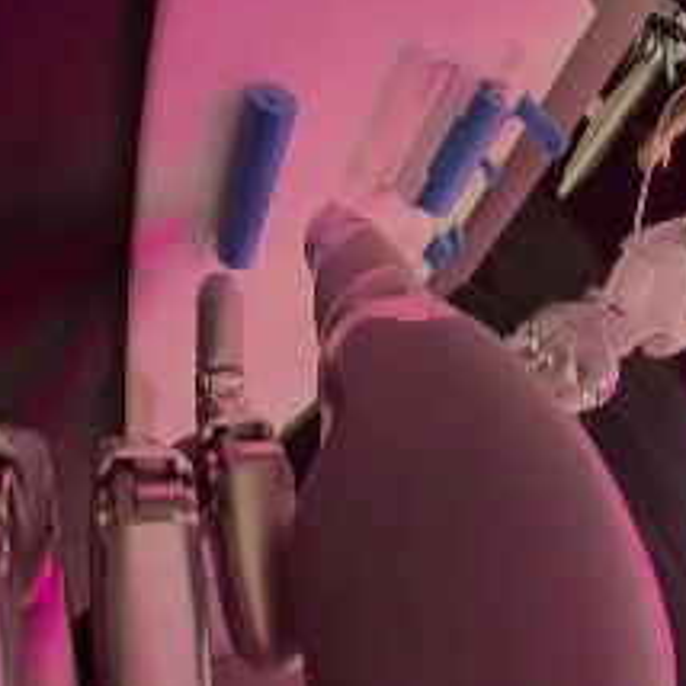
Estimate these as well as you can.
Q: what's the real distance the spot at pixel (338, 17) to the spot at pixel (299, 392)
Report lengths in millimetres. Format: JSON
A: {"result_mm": 286}
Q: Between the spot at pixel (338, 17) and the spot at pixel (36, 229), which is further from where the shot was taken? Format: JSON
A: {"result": "spot at pixel (338, 17)"}
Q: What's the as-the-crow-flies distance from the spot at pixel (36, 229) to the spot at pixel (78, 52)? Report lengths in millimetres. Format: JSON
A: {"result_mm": 39}
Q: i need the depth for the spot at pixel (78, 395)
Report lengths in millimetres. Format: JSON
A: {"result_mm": 143}
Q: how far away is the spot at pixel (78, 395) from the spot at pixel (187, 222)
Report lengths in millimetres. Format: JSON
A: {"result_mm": 69}
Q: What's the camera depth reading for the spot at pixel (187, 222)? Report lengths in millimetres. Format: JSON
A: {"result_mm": 132}
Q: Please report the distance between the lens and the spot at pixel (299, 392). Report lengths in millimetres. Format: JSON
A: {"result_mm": 382}
